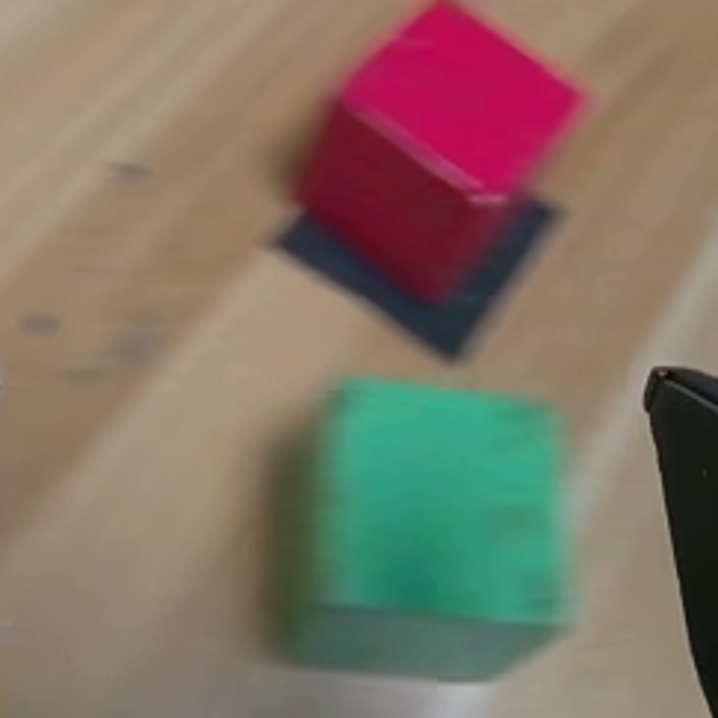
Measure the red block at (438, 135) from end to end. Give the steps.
Real size ≈ 5.2 cm
Edge pixels: (358, 248), (507, 39)
Apparent size = √((507 − 358)² + (248 − 39)²) = 257 px
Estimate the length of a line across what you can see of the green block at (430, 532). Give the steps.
Real size ≈ 4.9 cm
Edge pixels: (425, 675), (436, 388)
Apparent size = √((436 − 425)² + (675 − 388)²) = 287 px
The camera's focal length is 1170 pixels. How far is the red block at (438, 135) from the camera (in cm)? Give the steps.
Distance from the camera = focal length × real size / apparent size = 1170 × 5.2 / 257 = 23.7 cm
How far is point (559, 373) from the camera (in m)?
0.24
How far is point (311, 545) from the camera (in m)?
0.19
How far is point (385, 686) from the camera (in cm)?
20.5
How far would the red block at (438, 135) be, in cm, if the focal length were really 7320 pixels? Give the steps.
Distance from the camera = focal length × real size / apparent size = 7320 × 5.2 / 257 = 148.1 cm
